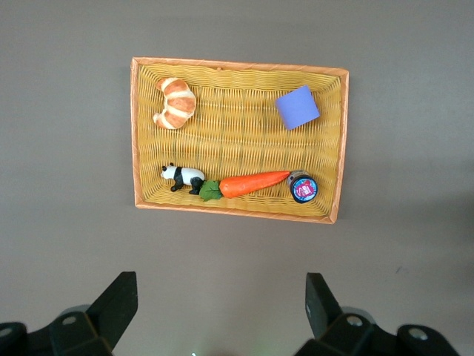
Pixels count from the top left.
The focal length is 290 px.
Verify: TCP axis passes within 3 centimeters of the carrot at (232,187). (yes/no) yes
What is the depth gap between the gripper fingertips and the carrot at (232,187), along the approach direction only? 41.6 centimeters
